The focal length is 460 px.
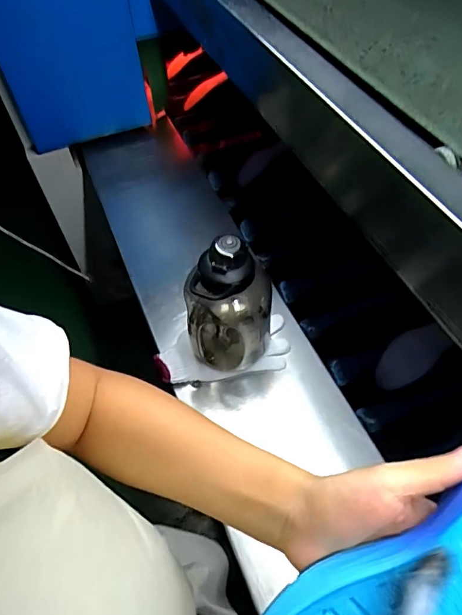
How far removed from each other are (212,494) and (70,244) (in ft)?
3.945

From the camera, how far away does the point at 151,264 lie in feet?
4.081

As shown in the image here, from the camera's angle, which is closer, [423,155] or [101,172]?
[423,155]

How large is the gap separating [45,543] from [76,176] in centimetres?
107.0

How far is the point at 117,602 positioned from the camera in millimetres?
222

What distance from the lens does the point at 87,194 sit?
46.74 inches

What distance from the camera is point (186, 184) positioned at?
107.6 cm

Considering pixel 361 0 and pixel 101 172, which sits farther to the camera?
pixel 101 172

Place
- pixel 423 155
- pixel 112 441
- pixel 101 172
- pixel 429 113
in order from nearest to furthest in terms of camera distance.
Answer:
1. pixel 112 441
2. pixel 423 155
3. pixel 429 113
4. pixel 101 172

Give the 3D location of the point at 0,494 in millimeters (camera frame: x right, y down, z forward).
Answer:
(-97, 79, 193)

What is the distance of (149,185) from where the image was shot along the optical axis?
1057mm

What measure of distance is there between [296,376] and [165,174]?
582 millimetres

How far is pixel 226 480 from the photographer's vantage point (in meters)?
0.285

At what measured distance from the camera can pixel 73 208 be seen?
48.69 inches

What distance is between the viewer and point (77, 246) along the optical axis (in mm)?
1367

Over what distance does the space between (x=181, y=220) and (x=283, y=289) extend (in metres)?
0.390

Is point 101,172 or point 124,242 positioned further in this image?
point 124,242

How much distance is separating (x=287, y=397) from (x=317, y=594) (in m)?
0.527

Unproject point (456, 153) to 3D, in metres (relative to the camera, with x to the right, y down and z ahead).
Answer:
(0.196, -0.134, 0.401)

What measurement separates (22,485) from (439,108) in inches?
18.21

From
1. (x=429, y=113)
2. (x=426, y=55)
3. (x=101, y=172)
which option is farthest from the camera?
(x=101, y=172)

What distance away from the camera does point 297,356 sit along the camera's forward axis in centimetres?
75.9

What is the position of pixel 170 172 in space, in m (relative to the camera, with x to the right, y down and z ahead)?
(-0.140, -0.313, 1.065)
